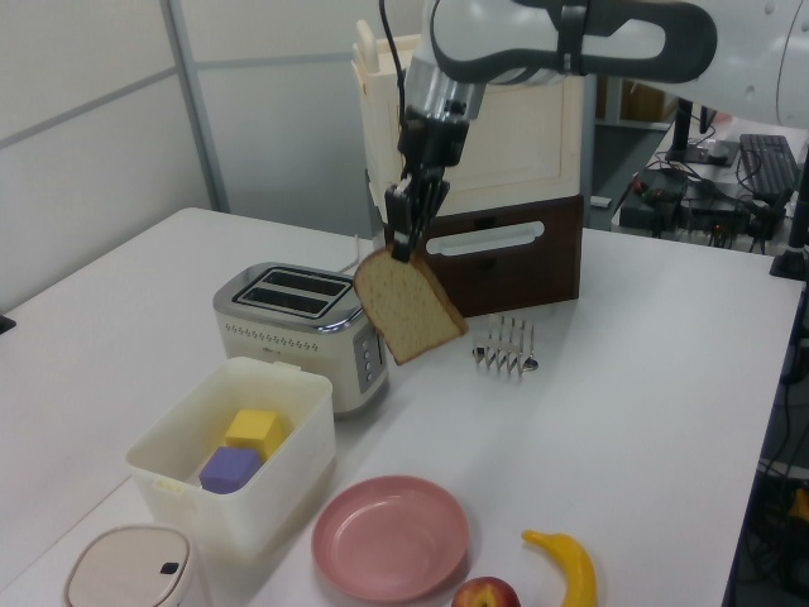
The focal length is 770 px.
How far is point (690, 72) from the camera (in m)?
0.616
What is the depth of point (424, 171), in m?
0.875
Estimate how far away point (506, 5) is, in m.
0.668
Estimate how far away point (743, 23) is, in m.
0.601
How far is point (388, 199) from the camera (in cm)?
86.5
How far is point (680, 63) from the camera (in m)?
0.612
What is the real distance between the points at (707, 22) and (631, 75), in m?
0.067
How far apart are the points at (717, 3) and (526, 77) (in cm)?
19.3
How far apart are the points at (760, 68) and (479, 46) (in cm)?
23.1
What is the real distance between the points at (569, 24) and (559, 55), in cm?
2.5
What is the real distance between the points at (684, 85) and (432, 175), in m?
0.337
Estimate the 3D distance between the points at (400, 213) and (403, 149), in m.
0.071
